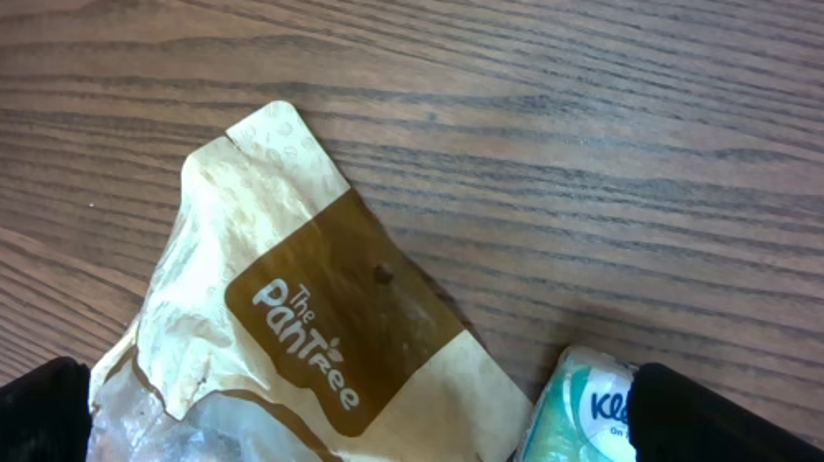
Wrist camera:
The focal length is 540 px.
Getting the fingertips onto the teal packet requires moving 66mm to the right, 78mm down and 49mm forward.
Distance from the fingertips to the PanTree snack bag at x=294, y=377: 90mm.
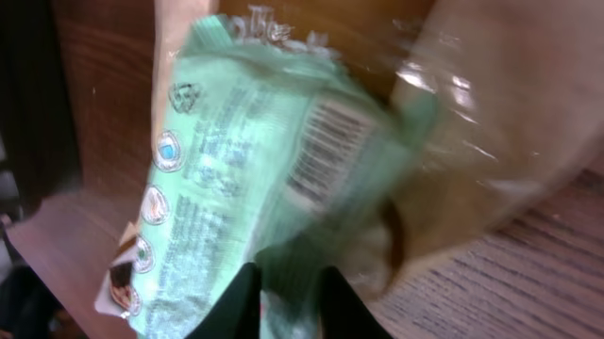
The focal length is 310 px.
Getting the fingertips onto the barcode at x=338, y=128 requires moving 10mm to the right, 47mm up and 6mm forward.
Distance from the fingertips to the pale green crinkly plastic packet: 40mm.
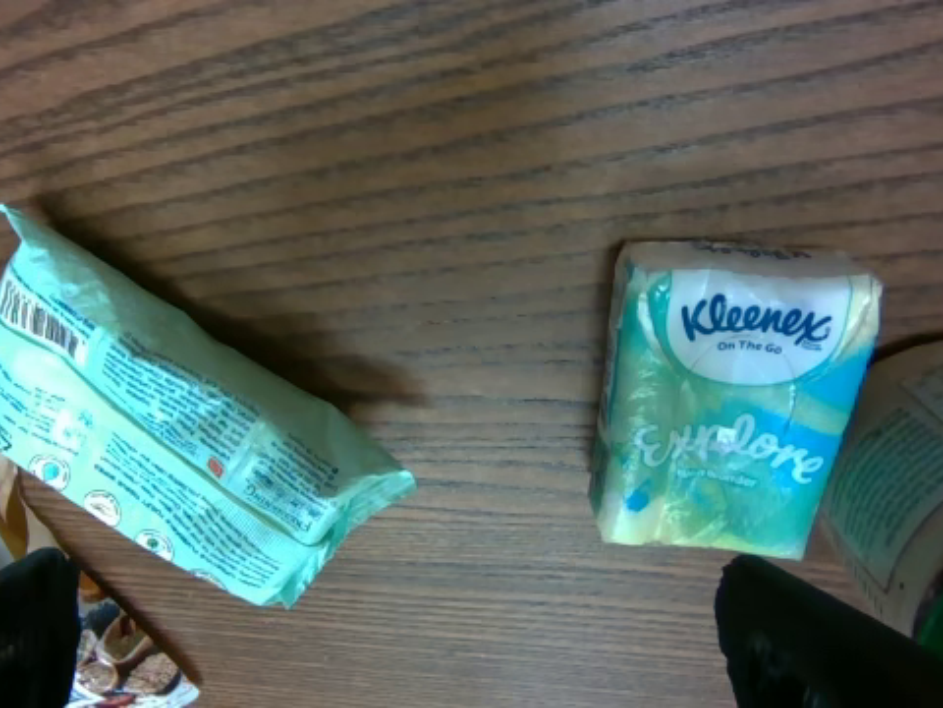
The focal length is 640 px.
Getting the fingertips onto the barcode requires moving 101mm to the left, 14mm up and 80mm forward.
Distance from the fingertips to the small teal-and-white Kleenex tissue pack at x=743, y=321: 90mm.
